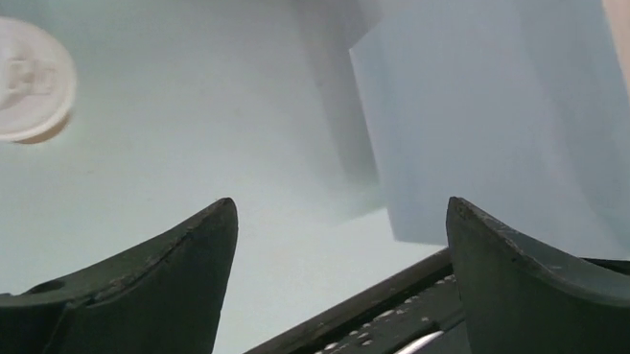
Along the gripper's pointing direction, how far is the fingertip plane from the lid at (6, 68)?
approximately 143mm
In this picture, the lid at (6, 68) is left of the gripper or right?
left
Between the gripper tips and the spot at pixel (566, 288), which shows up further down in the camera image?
the spot at pixel (566, 288)
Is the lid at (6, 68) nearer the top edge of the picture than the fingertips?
yes
